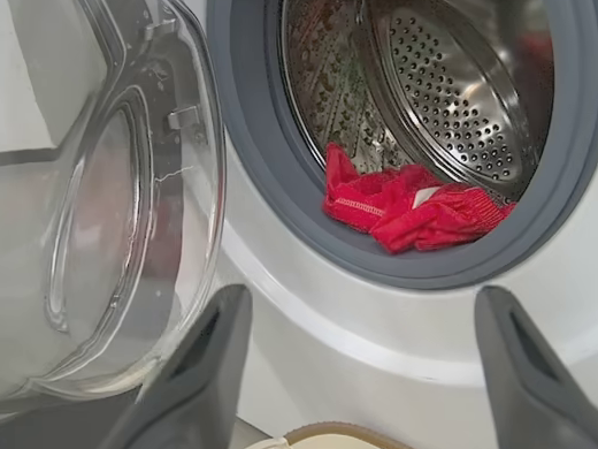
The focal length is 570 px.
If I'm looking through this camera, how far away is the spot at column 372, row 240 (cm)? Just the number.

52.1

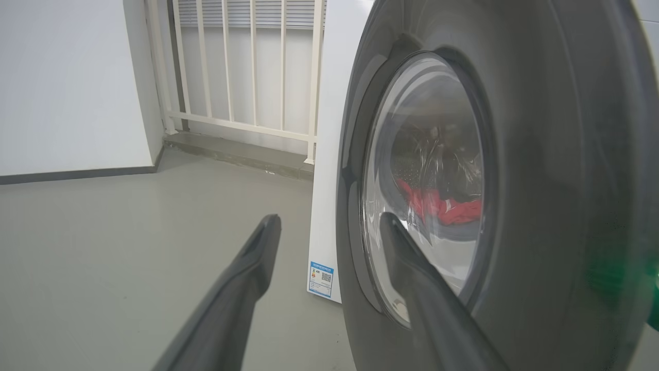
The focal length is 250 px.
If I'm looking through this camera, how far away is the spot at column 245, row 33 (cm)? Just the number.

129.1

